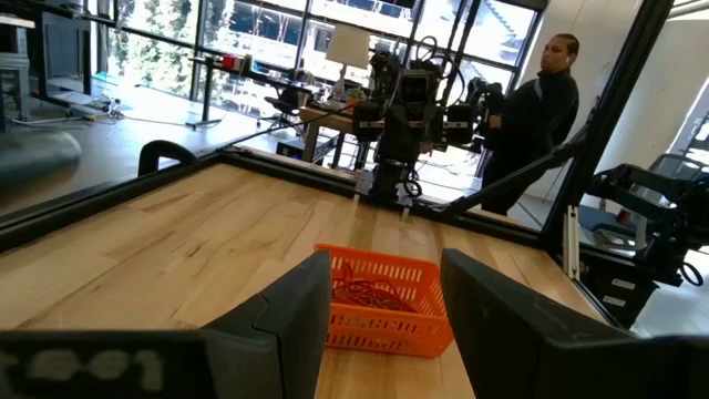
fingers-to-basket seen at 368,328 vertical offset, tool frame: Down by 17 centimeters.
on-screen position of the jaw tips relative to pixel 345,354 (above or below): Above.
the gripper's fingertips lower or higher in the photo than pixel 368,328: Higher.
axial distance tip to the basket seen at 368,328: 18 centimeters.
